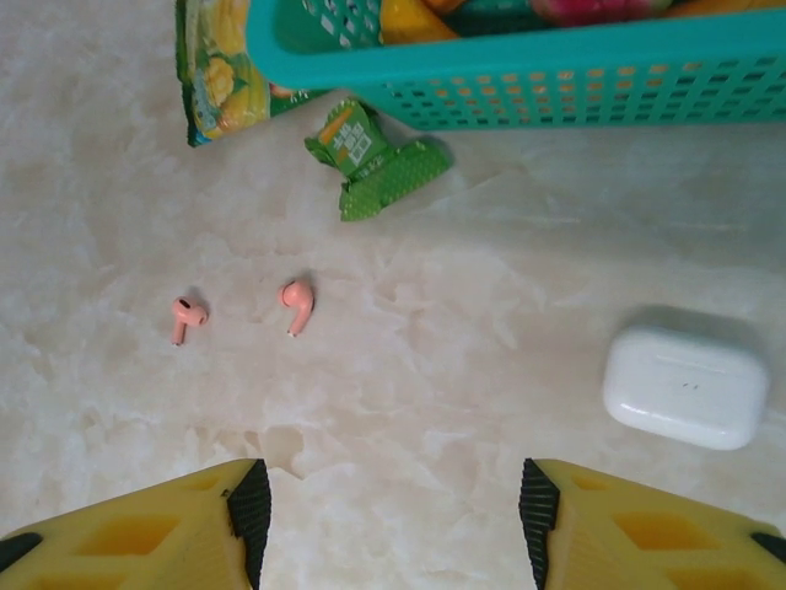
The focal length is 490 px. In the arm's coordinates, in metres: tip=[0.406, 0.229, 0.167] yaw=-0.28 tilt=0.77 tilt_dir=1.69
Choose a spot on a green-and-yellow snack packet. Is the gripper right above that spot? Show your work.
Green-and-yellow snack packet: pixel (215, 62)
Where the gripper would land: (508, 446)
Error right in the picture ≈ -0.168 m
Error up in the picture ≈ 0.241 m
Picture right, in the arm's axes = (cos(yaw), sin(yaw)) = (cos(-0.28), sin(-0.28)) = (0.961, -0.276)
Picture up, in the arm's axes = (-sin(yaw), cos(yaw)) = (0.276, 0.961)
Move = error right × picture right + error up × picture up = -0.168 × (0.961, -0.276) + 0.241 × (0.276, 0.961) = (-0.095, 0.278) m
Goal = tip + move = (0.406, 0.229) + (-0.095, 0.278) = (0.311, 0.507) m
Length of the move = √((-0.095)² + 0.278²) = 0.294 m
Lined up (within 0.02 m)? 0.294 ≥ 0.02, so no
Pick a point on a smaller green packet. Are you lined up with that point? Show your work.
Smaller green packet: pixel (375, 166)
Where the gripper would land: (508, 446)
Error right in the picture ≈ -0.059 m
Error up in the picture ≈ 0.148 m
Picture right, in the arm's axes = (cos(yaw), sin(yaw)) = (cos(-0.28), sin(-0.28)) = (0.961, -0.276)
Picture up, in the arm's axes = (-sin(yaw), cos(yaw)) = (0.276, 0.961)
Move = error right × picture right + error up × picture up = -0.059 × (0.961, -0.276) + 0.148 × (0.276, 0.961) = (-0.016, 0.159) m
Goal = tip + move = (0.406, 0.229) + (-0.016, 0.159) = (0.390, 0.388) m
Length of the move = √((-0.016)² + 0.159²) = 0.160 m
Lined up (within 0.02 m)? 0.160 ≥ 0.02, so no
